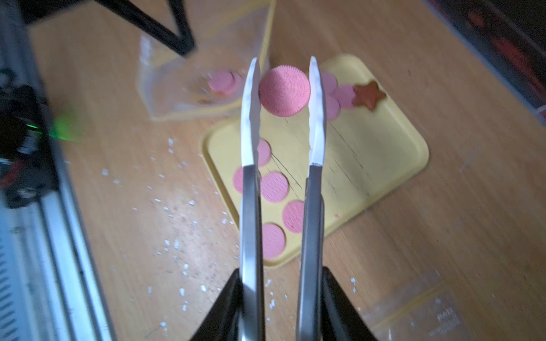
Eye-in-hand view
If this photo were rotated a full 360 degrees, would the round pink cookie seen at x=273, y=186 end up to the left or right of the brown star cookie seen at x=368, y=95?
Left
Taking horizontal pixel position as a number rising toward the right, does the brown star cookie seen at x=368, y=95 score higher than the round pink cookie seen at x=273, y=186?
Yes
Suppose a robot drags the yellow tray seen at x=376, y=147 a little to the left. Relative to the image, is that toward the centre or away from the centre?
Toward the centre
